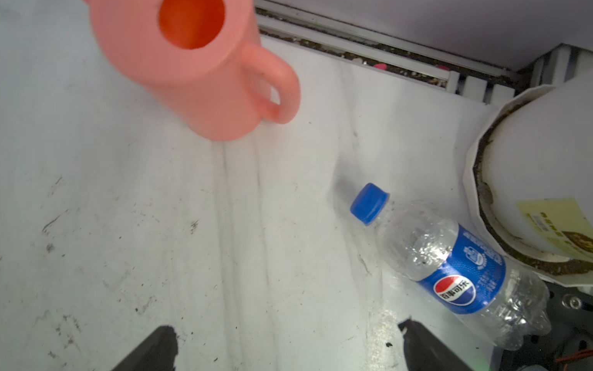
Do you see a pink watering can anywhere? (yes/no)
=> yes
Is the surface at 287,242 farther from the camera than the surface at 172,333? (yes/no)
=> yes
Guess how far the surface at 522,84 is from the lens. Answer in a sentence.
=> The depth at the surface at 522,84 is 30.5 centimetres.
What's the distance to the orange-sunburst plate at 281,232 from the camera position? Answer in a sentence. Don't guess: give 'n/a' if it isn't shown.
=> n/a
